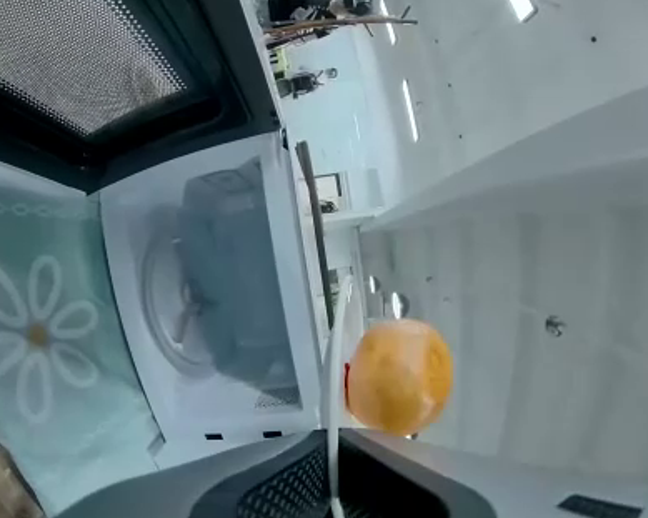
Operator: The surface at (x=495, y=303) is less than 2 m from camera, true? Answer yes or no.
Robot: No
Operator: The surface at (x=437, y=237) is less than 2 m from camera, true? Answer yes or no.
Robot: No
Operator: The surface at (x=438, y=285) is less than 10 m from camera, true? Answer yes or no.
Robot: Yes
